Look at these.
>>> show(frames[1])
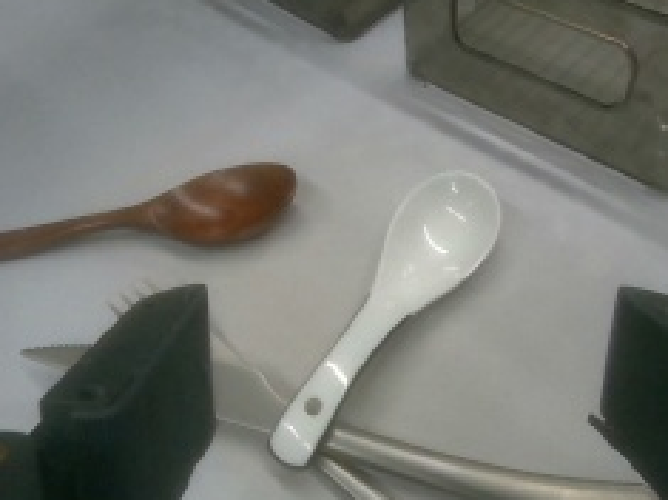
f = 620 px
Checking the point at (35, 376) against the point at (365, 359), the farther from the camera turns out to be the point at (35, 376).
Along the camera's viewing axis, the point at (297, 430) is 20.1 cm out.
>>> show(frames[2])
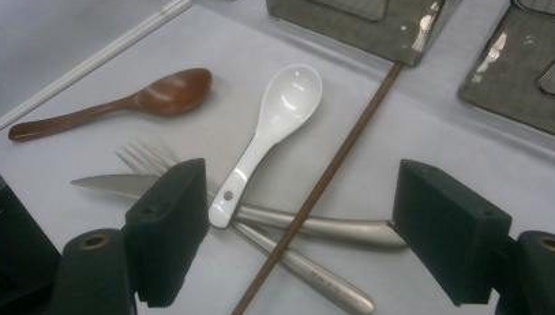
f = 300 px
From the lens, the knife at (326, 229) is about 18.1 cm away.
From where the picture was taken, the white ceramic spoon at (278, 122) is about 21.4 cm away.
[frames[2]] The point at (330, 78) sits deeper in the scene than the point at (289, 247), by 5.9 cm.
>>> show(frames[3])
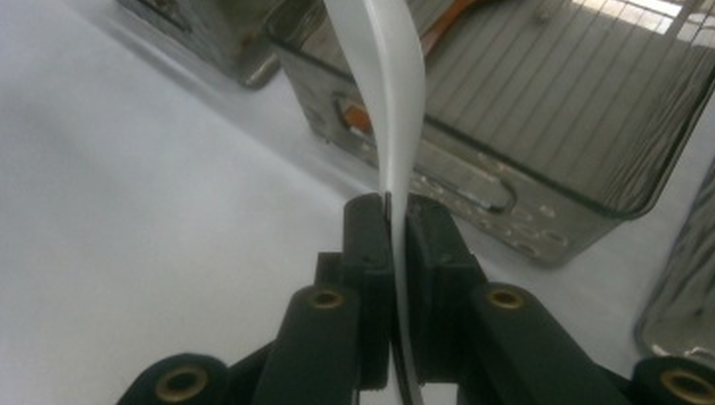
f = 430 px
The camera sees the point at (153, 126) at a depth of 25.9 cm.
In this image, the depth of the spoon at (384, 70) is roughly 8.6 cm.
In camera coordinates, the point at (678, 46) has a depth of 23.1 cm.
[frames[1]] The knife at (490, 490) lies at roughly 19.1 cm from the camera.
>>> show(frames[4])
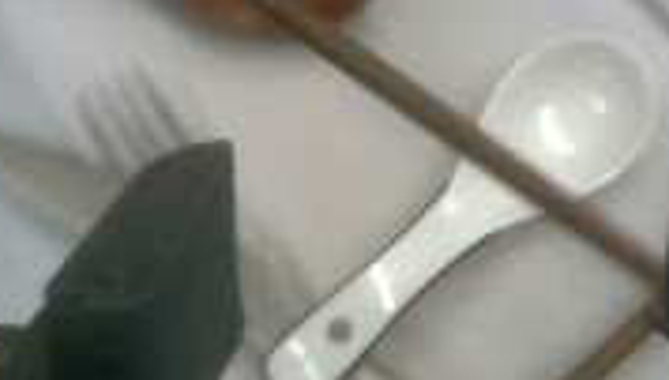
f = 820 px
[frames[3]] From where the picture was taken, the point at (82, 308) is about 22.3 cm away.
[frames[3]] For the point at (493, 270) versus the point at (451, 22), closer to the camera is the point at (493, 270).
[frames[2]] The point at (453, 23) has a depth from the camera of 25.6 cm.
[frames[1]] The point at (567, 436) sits 20.5 cm from the camera.
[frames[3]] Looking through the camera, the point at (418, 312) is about 7.5 cm away.
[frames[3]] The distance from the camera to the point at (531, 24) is 24.7 cm.
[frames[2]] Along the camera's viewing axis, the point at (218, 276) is 18.2 cm out.
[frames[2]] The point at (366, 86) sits 23.6 cm from the camera.
